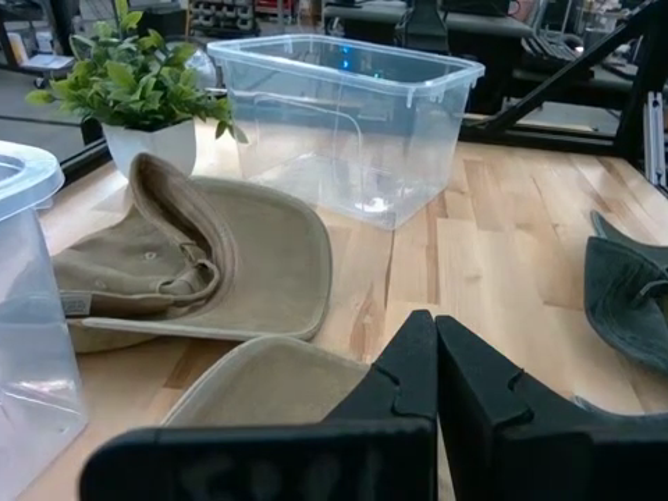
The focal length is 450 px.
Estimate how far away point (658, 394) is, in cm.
32.3
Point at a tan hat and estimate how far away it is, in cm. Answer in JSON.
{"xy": [209, 266], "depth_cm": 36.5}
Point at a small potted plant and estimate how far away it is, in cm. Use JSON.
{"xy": [130, 85], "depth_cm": 44.5}
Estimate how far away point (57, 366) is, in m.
0.24
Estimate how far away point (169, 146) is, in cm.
52.9
